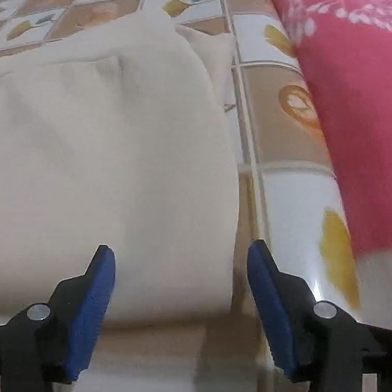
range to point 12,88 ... 172 millimetres
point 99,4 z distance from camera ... 330 millimetres
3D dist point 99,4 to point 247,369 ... 402 millimetres
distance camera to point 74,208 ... 139 millimetres
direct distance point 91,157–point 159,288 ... 78 millimetres
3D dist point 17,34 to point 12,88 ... 212 millimetres
